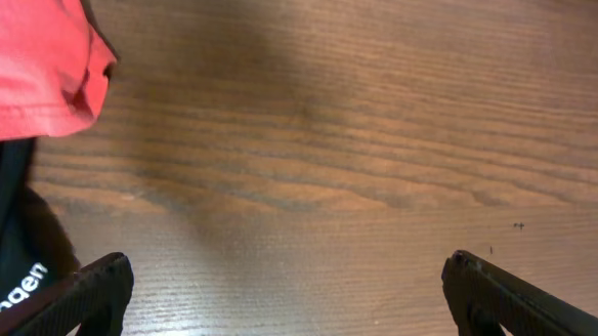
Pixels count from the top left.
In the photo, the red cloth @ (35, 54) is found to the left of the gripper.
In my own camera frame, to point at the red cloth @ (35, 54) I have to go up.
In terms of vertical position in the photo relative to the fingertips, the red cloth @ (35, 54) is further up.
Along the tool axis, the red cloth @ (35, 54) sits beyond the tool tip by 11.7 cm.
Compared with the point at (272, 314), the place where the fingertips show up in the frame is higher.
